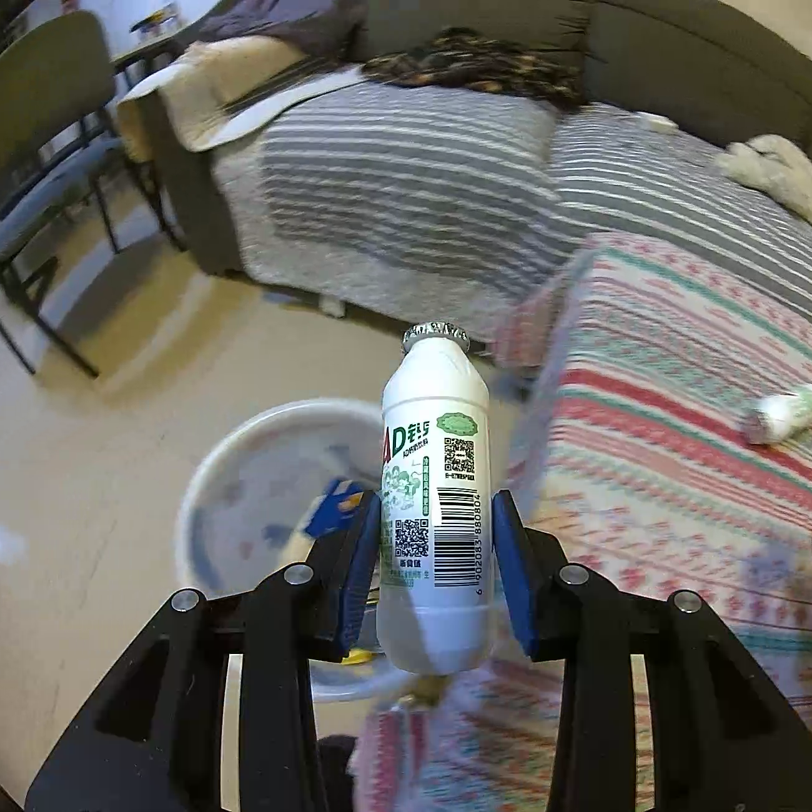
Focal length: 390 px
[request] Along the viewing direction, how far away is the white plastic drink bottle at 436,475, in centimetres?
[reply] Around 11.0 cm.
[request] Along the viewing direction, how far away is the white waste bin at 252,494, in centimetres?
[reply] Around 26.8 cm.
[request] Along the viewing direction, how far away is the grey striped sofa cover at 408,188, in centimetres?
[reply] Around 42.8 cm.
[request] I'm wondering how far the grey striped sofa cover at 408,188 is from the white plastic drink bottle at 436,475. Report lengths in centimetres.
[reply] roughly 43.5 cm
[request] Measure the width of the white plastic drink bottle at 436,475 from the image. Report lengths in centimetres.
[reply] 3.4 cm wide.
